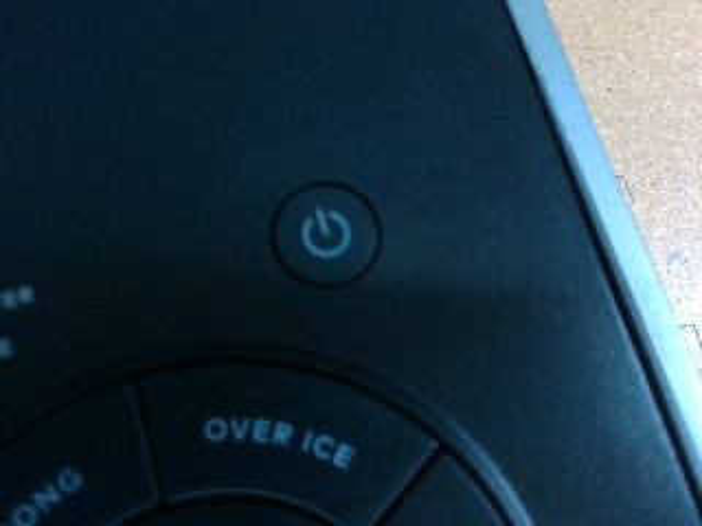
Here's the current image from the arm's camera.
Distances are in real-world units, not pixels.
pixel x=606, y=174 distance from pixel x=582, y=115: 0.3 inches
pixel x=615, y=156 distance from pixel x=615, y=211: 14.5 inches
pixel x=91, y=494 distance from pixel x=244, y=454: 0.6 inches
depth reading for pixel x=615, y=156: 16.6 inches
camera range to pixel x=606, y=174: 3.2 inches
pixel x=582, y=115 observed depth: 3.3 inches
